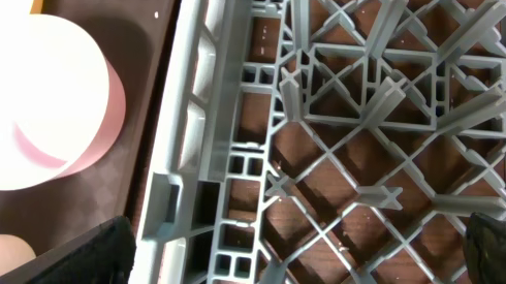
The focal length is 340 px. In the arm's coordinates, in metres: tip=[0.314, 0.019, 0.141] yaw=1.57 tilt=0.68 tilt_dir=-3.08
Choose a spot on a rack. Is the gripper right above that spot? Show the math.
Rack: pixel (378, 113)
Spot straight below the gripper: (303, 221)
Offset right in the image ≈ 0.046 m
Offset up in the image ≈ 0.065 m
Image right, in the arm's axes = (cos(yaw), sin(yaw)) = (cos(1.57), sin(1.57)) = (0.001, 1.000)
Image up, in the arm's axes = (-sin(yaw), cos(yaw)) = (-1.000, 0.001)
Move = offset right · image right + offset up · image up = 0.046 · (0.001, 1.000) + 0.065 · (-1.000, 0.001) = (-0.065, 0.046) m
New position = tip + move = (0.314, 0.019) + (-0.065, 0.046) = (0.249, 0.065) m
Distance to move = √((-0.065)² + 0.046²) = 0.080 m
Lined up (within 0.02 m)? 0.080 ≥ 0.02, so no
